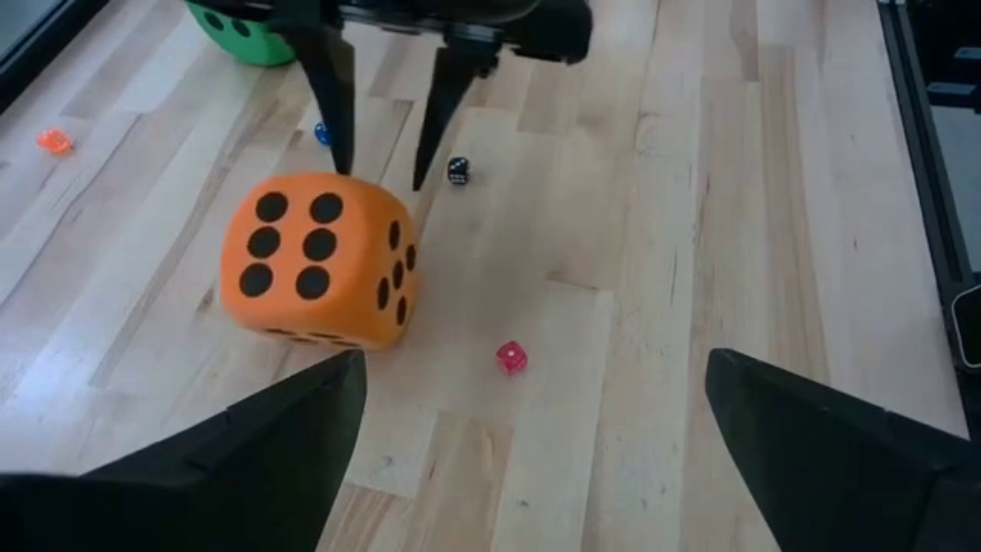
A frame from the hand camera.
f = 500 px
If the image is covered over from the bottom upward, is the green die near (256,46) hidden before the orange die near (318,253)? No
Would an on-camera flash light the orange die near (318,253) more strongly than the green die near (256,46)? Yes
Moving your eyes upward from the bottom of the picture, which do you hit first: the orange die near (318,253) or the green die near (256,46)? The orange die
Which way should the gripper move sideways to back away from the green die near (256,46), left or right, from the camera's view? Right
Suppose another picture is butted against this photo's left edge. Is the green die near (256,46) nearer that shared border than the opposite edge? Yes
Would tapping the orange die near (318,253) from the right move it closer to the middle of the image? No
